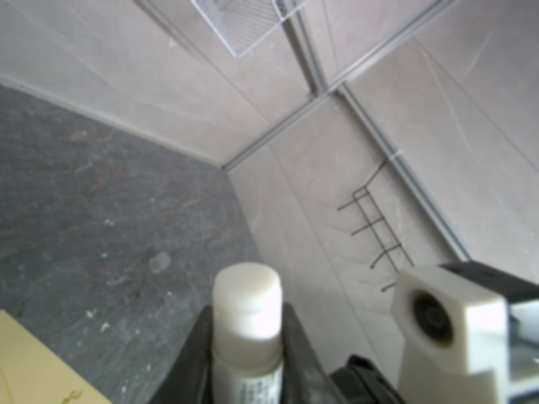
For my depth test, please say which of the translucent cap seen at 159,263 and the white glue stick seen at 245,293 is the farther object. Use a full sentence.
Of the translucent cap seen at 159,263 and the white glue stick seen at 245,293, the camera is farther from the translucent cap.
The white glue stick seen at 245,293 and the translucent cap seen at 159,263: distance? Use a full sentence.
The 3D distance between the white glue stick seen at 245,293 and the translucent cap seen at 159,263 comes to 14.3 inches.
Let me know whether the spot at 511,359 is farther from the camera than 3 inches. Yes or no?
yes
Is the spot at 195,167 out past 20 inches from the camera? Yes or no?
yes
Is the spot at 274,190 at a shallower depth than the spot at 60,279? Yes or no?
no
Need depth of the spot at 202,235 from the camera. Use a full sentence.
The z-distance from the camera to the spot at 202,235 is 20.9 inches.
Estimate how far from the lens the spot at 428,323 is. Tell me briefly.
The spot at 428,323 is at a depth of 4.3 inches.
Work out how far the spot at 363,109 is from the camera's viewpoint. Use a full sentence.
The photo places the spot at 363,109 at a depth of 27.0 inches.
